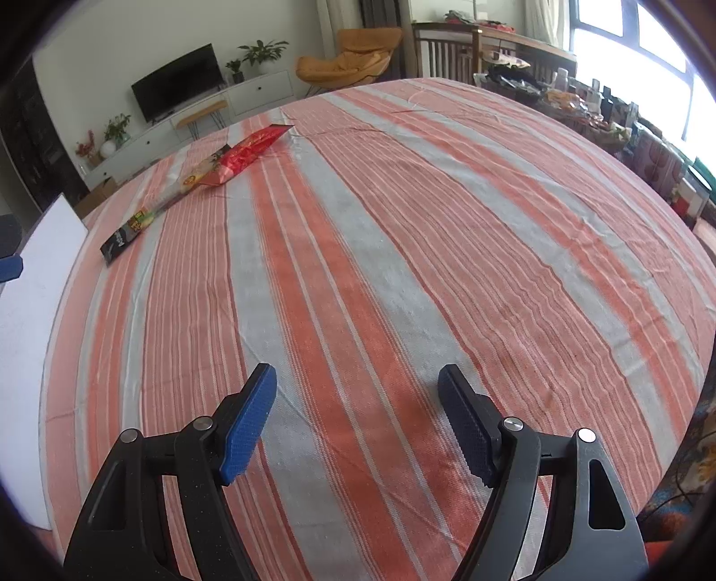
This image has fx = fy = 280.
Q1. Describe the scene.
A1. A table covered with a red and grey striped cloth fills most of the view, with a few packets lying near its far left side. Behind it are a TV on a white cabinet, potted plants and a tan chair, while assorted items are crowded by a bright window on the right. Dark gripper fingers show at the bottom.

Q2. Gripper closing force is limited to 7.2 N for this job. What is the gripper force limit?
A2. The gripper closing force is limited to 7.2 N.

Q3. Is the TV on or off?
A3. Off, its screen is dark

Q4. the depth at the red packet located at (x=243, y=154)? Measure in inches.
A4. 10.4 in

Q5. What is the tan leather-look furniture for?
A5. Sitting on

